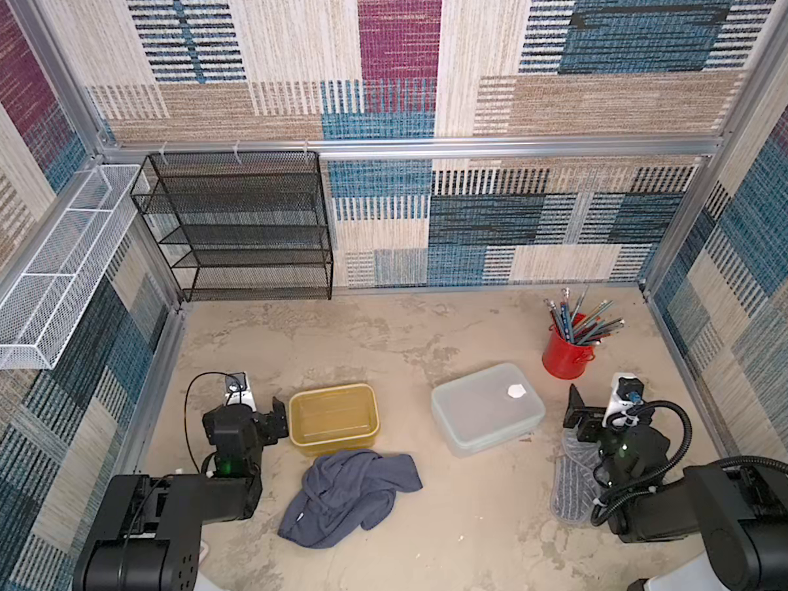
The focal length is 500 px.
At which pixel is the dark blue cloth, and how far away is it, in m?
(337, 493), 0.861 m
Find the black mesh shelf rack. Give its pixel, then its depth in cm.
(222, 225), 111.3 cm
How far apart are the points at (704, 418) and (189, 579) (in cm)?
103.7
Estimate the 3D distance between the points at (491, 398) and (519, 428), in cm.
7.7
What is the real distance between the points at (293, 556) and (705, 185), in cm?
107.2
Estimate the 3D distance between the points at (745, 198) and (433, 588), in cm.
90.2
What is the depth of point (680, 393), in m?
1.05
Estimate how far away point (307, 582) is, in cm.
81.6
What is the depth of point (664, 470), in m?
0.69
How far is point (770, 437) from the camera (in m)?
0.88
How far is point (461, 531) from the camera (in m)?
0.87
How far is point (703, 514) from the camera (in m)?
0.51
